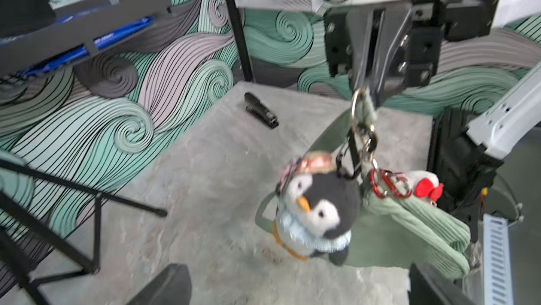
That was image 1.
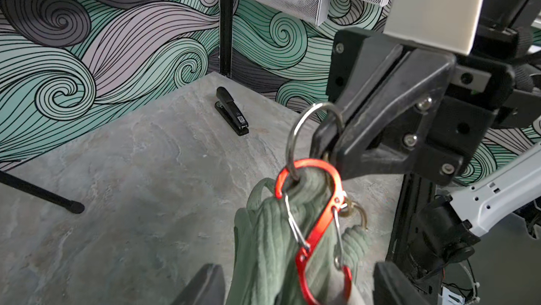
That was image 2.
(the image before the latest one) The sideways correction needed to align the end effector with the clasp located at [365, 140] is 48 mm right.
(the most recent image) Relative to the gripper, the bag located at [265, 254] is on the left.
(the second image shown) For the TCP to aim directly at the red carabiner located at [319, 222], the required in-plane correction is 9 mm right and 11 mm up.
